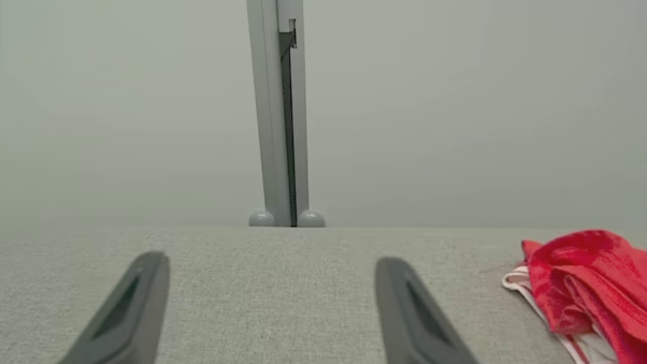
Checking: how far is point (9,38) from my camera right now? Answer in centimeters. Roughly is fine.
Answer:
69 centimeters
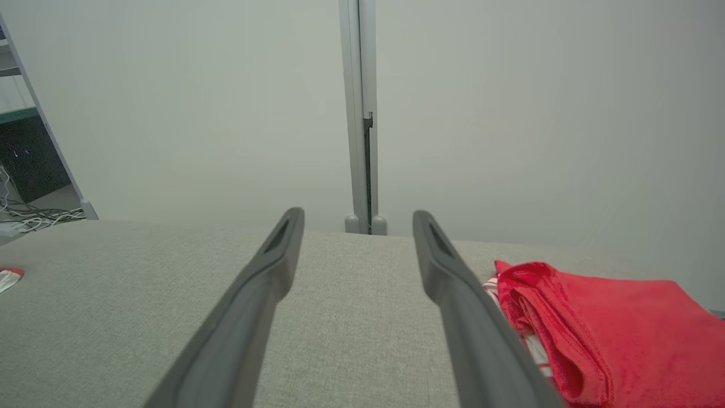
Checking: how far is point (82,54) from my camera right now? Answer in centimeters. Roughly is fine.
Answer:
69 centimeters
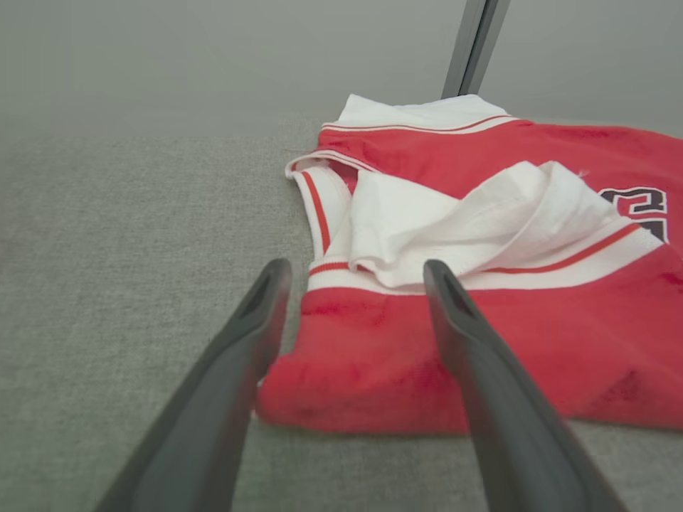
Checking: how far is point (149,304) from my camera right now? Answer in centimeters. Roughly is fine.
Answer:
14 centimeters
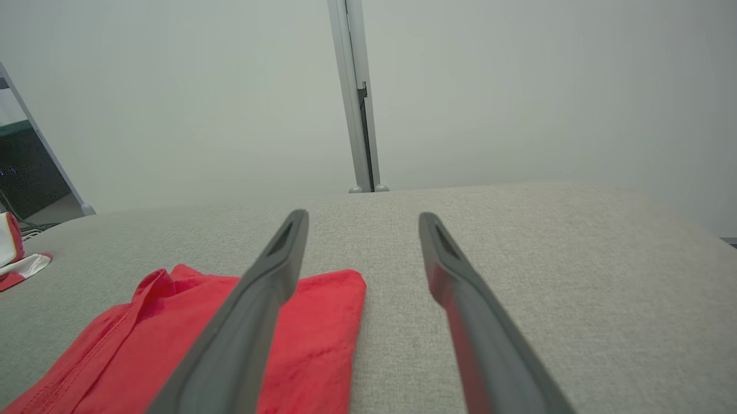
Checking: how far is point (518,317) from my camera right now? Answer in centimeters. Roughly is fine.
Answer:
22 centimeters
